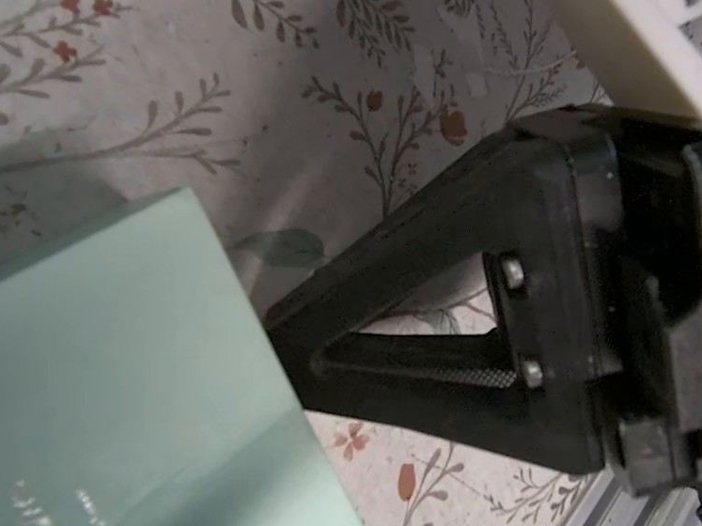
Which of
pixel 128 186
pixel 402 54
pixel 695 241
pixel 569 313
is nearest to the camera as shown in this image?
pixel 695 241

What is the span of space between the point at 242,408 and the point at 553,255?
64 millimetres

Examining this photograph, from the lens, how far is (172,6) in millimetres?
159

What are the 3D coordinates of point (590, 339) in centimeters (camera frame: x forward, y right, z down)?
(11.5, 4.6, 1.4)

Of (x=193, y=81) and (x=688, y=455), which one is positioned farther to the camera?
(x=193, y=81)

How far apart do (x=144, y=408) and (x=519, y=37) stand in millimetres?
183

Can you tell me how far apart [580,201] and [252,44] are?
98 mm

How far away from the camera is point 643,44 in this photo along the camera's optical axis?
104 millimetres

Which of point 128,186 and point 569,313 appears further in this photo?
point 128,186

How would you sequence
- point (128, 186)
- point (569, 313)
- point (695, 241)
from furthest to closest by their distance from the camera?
1. point (128, 186)
2. point (569, 313)
3. point (695, 241)

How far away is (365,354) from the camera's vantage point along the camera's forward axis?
0.471 ft

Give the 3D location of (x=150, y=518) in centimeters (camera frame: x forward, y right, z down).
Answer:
(11.2, -3.3, 4.1)

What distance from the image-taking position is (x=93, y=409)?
0.108 metres

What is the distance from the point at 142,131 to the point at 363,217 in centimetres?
6.3

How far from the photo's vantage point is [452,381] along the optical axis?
0.135 m

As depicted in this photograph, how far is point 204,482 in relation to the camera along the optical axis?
0.384ft

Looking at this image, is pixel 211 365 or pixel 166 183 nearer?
pixel 211 365

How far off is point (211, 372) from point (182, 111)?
68 millimetres

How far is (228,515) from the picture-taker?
0.119 m

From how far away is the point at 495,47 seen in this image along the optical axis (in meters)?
0.222

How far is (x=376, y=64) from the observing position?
19.2cm

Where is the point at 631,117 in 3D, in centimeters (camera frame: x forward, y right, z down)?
(11.7, 5.4, -2.6)
